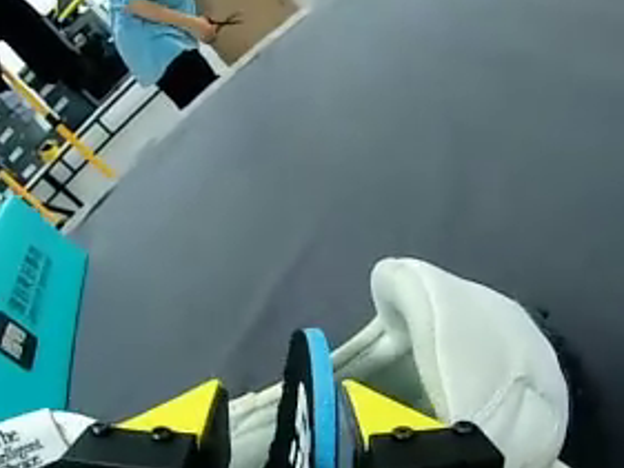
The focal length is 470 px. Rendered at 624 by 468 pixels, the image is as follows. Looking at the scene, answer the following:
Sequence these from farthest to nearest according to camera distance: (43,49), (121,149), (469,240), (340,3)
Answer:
(121,149), (43,49), (340,3), (469,240)

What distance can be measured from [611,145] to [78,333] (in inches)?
22.02

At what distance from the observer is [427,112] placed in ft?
1.23

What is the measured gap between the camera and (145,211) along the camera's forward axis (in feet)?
2.06

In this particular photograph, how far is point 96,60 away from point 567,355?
2678 millimetres

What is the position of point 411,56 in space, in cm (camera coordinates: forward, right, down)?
(45.4, 10.5, -18.2)

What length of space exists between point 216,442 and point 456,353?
5.9 centimetres

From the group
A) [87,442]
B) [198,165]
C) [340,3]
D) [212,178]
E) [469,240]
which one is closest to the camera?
[87,442]

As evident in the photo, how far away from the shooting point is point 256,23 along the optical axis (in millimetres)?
2055

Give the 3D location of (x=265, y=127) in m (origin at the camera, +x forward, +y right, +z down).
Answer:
(0.559, -0.056, -0.129)

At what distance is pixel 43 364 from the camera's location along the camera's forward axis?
0.43m

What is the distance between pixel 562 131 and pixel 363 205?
153mm

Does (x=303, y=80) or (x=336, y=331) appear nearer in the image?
(x=336, y=331)

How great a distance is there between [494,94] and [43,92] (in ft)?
8.90

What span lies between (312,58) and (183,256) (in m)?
0.34

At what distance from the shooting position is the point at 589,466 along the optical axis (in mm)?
146

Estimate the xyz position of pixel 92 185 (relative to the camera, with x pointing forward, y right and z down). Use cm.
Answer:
(301.1, -153.0, -32.8)

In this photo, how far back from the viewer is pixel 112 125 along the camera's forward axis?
2.86 metres

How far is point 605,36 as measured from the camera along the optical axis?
0.29 m

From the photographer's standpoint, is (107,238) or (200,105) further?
(200,105)

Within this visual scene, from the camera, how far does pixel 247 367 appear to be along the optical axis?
304 mm

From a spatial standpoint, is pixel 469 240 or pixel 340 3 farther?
pixel 340 3

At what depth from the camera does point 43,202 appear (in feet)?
9.42
